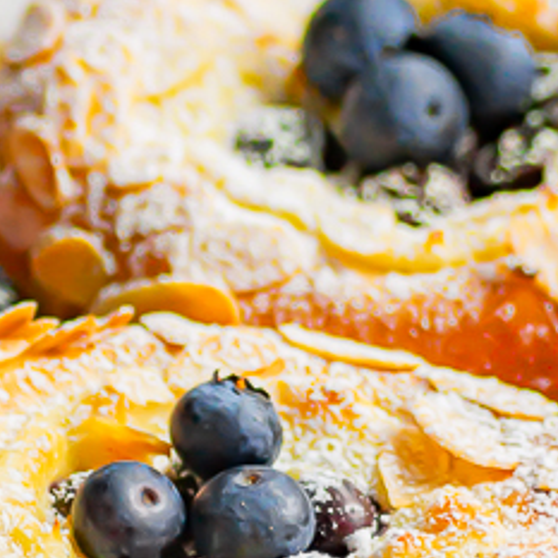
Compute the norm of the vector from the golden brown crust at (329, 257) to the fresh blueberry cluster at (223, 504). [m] 0.060 metres
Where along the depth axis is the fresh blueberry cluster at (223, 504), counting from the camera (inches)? 15.8 inches
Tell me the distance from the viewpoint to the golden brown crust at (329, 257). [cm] 45.3 centimetres
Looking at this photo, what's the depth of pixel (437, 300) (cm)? 44.9 centimetres
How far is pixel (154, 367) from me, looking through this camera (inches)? 16.8 inches
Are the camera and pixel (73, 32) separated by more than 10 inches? yes
